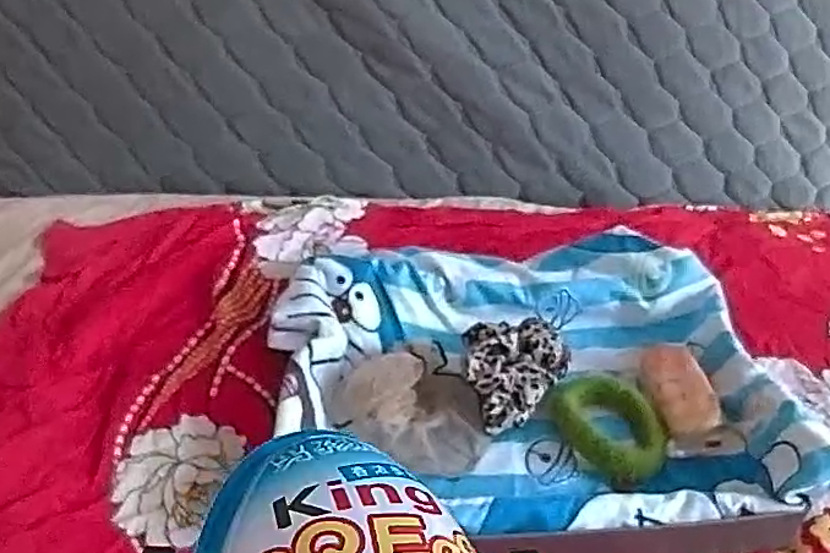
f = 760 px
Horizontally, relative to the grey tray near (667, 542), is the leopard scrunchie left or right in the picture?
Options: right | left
left

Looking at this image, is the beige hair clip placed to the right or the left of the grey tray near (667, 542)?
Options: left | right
left

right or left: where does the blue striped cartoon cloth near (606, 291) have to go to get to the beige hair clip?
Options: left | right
left

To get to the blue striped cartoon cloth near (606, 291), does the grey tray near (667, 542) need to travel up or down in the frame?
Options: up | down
up

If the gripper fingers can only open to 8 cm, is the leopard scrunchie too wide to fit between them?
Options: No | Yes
No

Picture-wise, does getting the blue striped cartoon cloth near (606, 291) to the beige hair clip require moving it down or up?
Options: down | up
down

